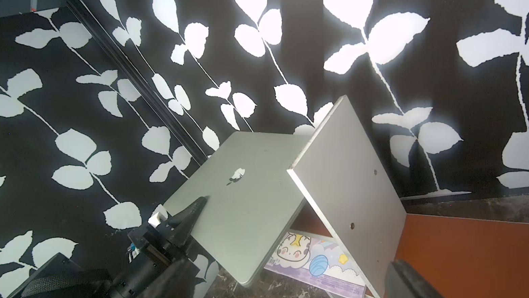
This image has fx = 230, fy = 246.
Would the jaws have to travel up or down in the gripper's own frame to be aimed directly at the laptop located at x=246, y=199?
Down
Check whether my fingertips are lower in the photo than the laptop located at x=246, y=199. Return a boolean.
True
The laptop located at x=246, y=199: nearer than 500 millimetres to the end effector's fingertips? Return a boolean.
True
